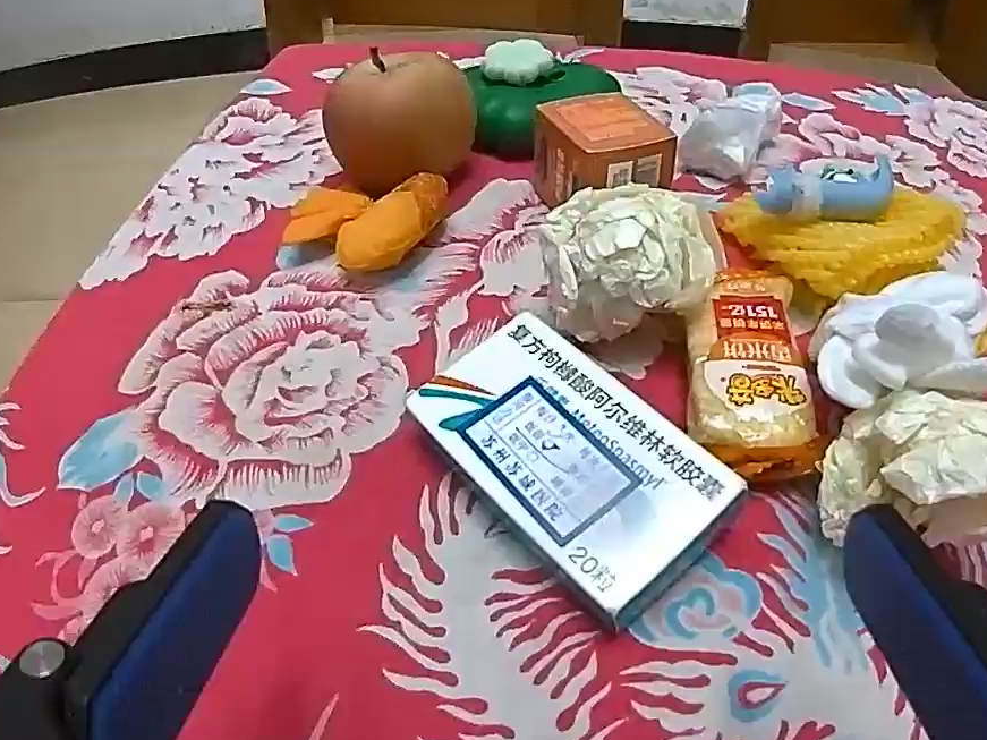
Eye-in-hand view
Q1. Towing the plastic wrapper located at 731,130 and the orange snack packet located at 750,385 away from the lens together, is the plastic wrapper located at 731,130 the trailing one?
A1. No

Q2. If every pixel's y were replaced by height minus y, which side would the blue toy located at 839,187 land on, right or left?
A2. Right

Q3. Which is safer from a crop that removes the bottom part of the photo, the apple located at 399,119 or the orange snack packet located at 750,385?
A3. The apple

Q4. If the apple located at 399,119 and the plastic wrapper located at 731,130 got mixed up and traded places, where would the plastic wrapper located at 731,130 sit relative to the apple located at 399,119 afterward, right or left?
A4. Left

Q5. If an object at the centre and the red floral cloth located at 295,374 were listed from right to left, would the red floral cloth located at 295,374 be listed before or after the centre object?
A5. After

Q6. A robot ignoring depth compares the image sizes of the plastic wrapper located at 731,130 and the orange snack packet located at 750,385. Would it overestimate or underestimate the true size of the plastic wrapper located at 731,130 relative to the orange snack packet located at 750,385?
A6. Underestimate

